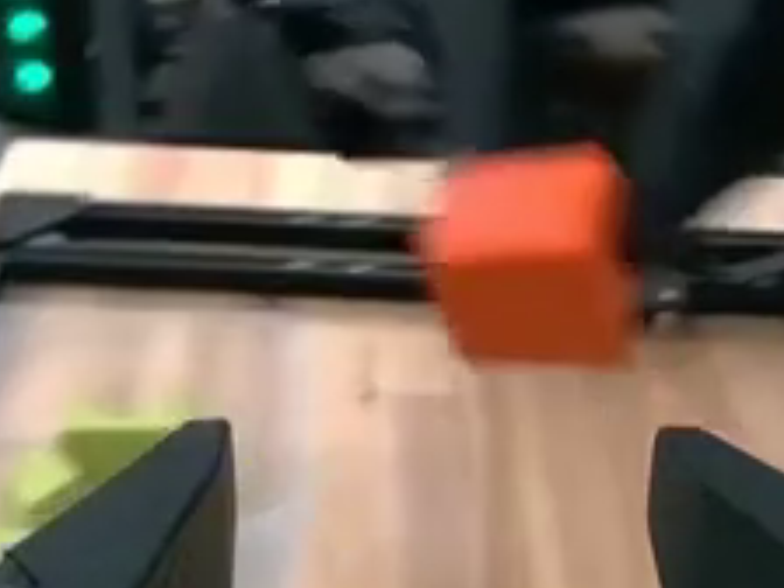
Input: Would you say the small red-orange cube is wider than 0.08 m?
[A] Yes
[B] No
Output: B
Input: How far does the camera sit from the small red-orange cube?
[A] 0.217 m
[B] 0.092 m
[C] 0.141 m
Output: A
